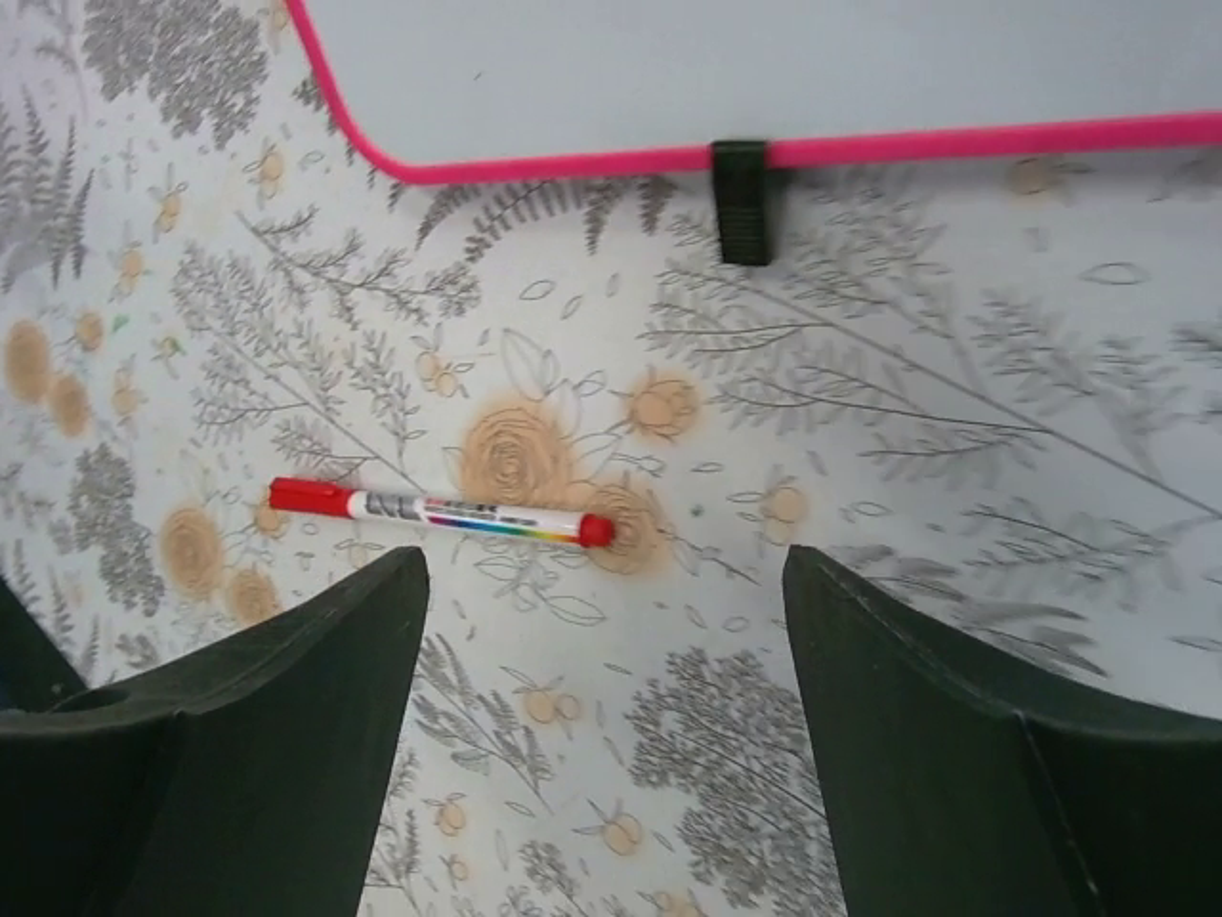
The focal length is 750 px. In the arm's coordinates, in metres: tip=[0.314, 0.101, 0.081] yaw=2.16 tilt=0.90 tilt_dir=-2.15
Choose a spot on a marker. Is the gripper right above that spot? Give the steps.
Marker: pixel (587, 530)
Spot straight below the gripper: (721, 520)
Gap right in the image ~ -0.038 m
Gap up in the image ~ -0.003 m
Image right, in the arm's axes = (cos(yaw), sin(yaw)) = (cos(2.16), sin(2.16)) = (-0.556, 0.831)
Image up, in the arm's axes = (-sin(yaw), cos(yaw)) = (-0.831, -0.556)
Move = gap right * image right + gap up * image up = -0.038 * (-0.556, 0.831) + (-0.003) * (-0.831, -0.556) = (0.024, -0.030) m
New position = tip + move = (0.314, 0.101) + (0.024, -0.030) = (0.338, 0.071) m
Length of the move = sqrt(0.024**2 + (-0.030)**2) = 0.038 m
Lined up (within 0.02 m)? 0.038 >= 0.02, so no
